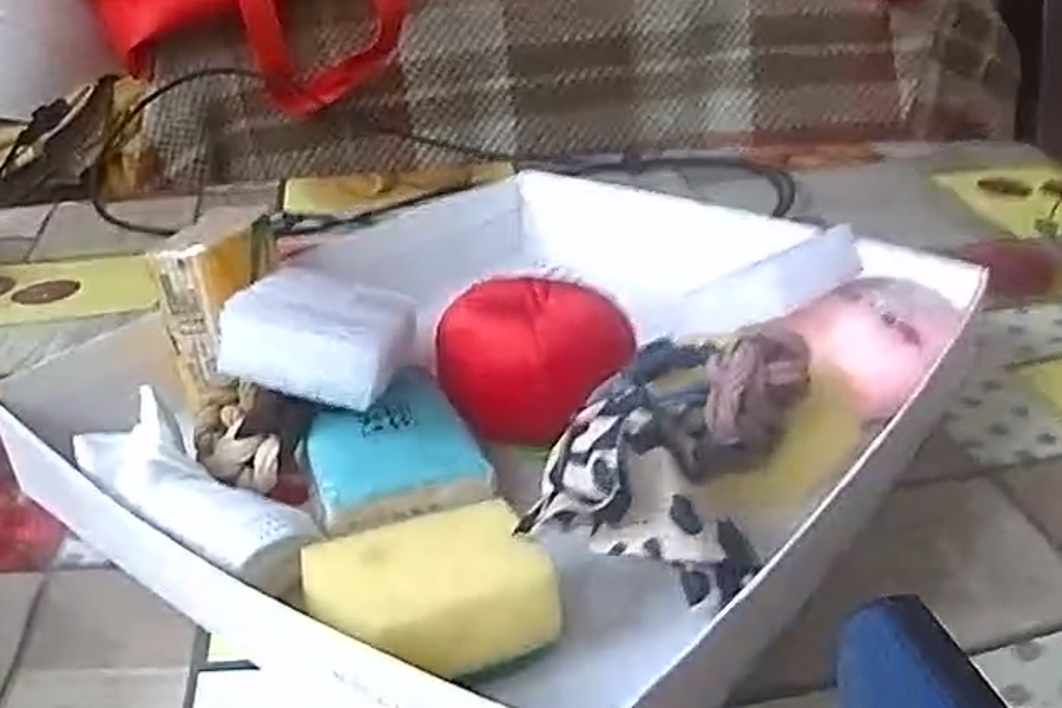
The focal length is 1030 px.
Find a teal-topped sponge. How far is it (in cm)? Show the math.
Location: (397, 469)
Edge pixels: (308, 471), (469, 431)
Apparent size = sqrt((469 - 308)^2 + (471 - 431)^2) = 166 px
Physical size: about 4.9 cm
Distance from the camera = focal length * physical size / apparent size = 1030 * 4.9 / 166 = 30.4 cm
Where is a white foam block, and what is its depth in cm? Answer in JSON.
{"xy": [318, 343], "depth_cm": 29.6}
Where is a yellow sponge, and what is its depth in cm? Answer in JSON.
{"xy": [435, 606], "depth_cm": 23.7}
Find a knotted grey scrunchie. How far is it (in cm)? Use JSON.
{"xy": [745, 377], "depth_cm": 27.4}
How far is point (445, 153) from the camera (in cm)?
80.3
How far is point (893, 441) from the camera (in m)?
0.279
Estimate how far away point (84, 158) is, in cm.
85.5
